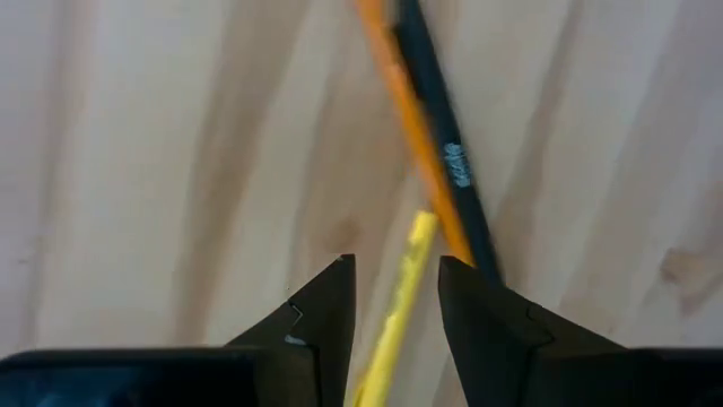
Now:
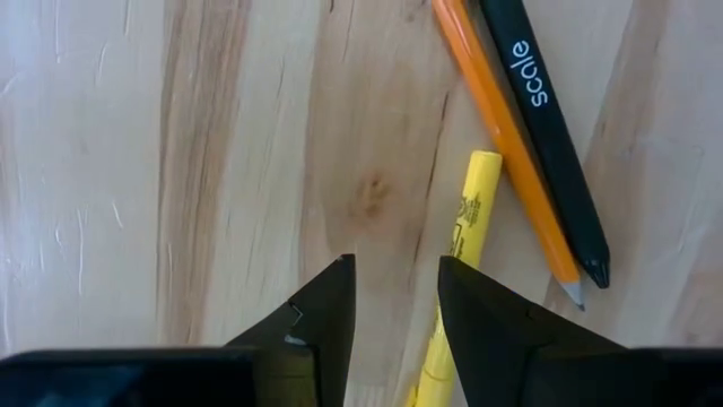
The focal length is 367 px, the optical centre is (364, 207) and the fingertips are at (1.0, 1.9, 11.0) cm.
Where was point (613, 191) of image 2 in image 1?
[512, 243]
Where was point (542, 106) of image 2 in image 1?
[464, 187]
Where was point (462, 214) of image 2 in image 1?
[407, 254]
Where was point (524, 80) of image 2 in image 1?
[452, 168]
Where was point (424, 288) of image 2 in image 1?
[375, 309]
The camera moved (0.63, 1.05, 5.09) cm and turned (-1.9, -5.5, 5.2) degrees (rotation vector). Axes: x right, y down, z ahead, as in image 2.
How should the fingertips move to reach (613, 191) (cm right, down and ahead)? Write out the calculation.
Match in image 1: (512, 243)
Lens distortion: small
Without the rotation = (512, 243) rotated by (1.9, 5.5, -5.2) degrees = (557, 216)
Shift in x = 557 - 613 = -56 px
Pixels from centre = 557 - 364 = 193 px
Depth = (focal length × move right - pixels from centre × move ahead) / shift = (367 × 0.63 - 193 × 5.09) / (-56) = (231.21 - 982.37) / (-56) = -751.16 / (-56) = 13.4 cm
Right of the camera = (x - centre x) × depth / focal length = (613 - 364) × 13.4 / 367 = 9.1 cm
Down from the camera = (y - centre y) × depth / focal length = (191 - 207) × 13.4 / 367 = -0.6 cm
Offset = (right, down, depth) - fingertips = (9.1, -0.6, 13.4) - (1.0, 1.9, 11.0) = (8.1, -2.5, 2.4) cm
Would closing now pinch that exact spot? no
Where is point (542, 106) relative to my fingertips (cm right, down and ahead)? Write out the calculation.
Match in image 1: (464, 187)
Lens distortion: small
Without the rotation = (464, 187) rotated by (1.9, 5.5, -5.2) degrees = (500, 163)
Shift in y = 163 - 106 = 57 px
Pixels from centre = 163 - 207 = -44 px
Depth = (focal length × move down - pixels from centre × move ahead) / shift = (367 × 1.05 - (-44) × 5.09) / 57 = (385.35 - (-223.96)) / 57 = 609.31 / 57 = 10.7 cm
Right of the camera = (x - centre x) × depth / focal length = (542 - 364) × 10.7 / 367 = 5.2 cm
Down from the camera = (y - centre y) × depth / focal length = (106 - 207) × 10.7 / 367 = -2.9 cm
Offset = (right, down, depth) - fingertips = (5.2, -2.9, 10.7) - (1.0, 1.9, 11.0) = (4.2, -4.8, -0.3) cm
Would closing now pinch that exact spot? no
